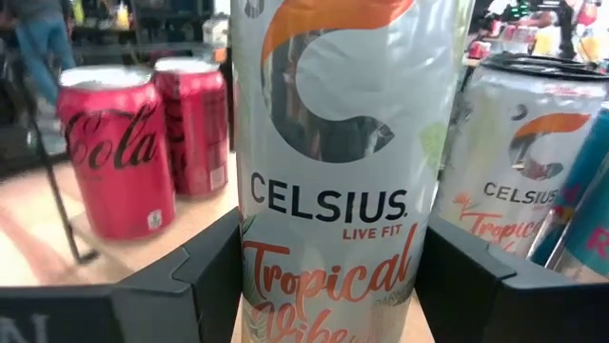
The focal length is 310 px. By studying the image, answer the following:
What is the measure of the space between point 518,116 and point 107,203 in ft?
0.861

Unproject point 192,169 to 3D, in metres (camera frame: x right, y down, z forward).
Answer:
(-0.103, 0.000, 0.287)

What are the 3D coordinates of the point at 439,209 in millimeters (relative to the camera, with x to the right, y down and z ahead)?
(79, 23, 180)

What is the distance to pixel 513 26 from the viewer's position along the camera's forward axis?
299.5cm

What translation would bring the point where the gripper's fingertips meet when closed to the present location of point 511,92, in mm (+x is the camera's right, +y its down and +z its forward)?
(84, -53, 29)

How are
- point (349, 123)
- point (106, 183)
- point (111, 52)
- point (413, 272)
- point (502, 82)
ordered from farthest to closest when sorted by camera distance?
1. point (111, 52)
2. point (106, 183)
3. point (502, 82)
4. point (413, 272)
5. point (349, 123)

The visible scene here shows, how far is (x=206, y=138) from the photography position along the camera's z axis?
28.0cm

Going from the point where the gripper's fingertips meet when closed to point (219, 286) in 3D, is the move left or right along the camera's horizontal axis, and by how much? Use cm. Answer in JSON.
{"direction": "left", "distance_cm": 2.9}

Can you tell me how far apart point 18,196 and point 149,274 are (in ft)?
1.461

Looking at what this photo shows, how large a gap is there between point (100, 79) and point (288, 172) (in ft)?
0.689

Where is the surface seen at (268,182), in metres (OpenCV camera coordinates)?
(-0.008, 0.003, 0.069)

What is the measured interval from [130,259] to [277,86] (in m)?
0.227

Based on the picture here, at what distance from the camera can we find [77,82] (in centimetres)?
20.1

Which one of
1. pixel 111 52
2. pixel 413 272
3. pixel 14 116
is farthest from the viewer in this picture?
pixel 111 52

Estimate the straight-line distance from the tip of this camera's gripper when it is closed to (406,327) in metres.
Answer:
0.132

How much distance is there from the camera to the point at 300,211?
68 millimetres

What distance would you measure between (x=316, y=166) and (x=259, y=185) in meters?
0.015

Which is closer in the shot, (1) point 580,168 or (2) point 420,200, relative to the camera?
(2) point 420,200

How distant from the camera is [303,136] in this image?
63 millimetres

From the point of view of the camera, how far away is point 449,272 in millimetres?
73

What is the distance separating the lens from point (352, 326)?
0.078 metres

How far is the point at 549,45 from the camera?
2.927m

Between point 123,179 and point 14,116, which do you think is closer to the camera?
point 123,179

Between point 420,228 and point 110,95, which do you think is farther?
point 110,95

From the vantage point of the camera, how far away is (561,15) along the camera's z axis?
290.1 cm

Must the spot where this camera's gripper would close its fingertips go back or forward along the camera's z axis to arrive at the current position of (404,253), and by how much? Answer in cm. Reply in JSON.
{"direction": "back", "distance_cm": 3.3}

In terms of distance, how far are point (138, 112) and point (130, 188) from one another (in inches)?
2.24
